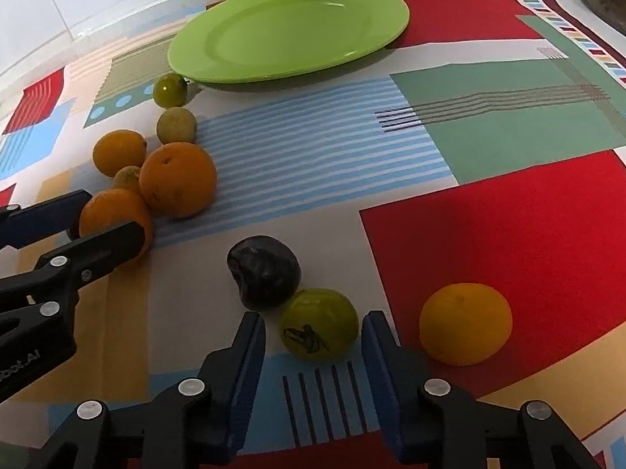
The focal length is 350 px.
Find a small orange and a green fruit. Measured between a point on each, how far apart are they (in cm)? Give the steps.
Small orange: pixel (176, 178), depth ≈ 15.8 cm
Green fruit: pixel (318, 324), depth ≈ 11.7 cm
Gap across the image ≈ 8.8 cm
Depth gap = 15.8 − 11.7 = 4.1 cm
Straight-line distance = √(gap across the image² + depth gap²) = √(8.8² + 4.1²) = 9.7 cm
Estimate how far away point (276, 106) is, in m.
0.226
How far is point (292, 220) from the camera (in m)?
0.172
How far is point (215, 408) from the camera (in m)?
0.072
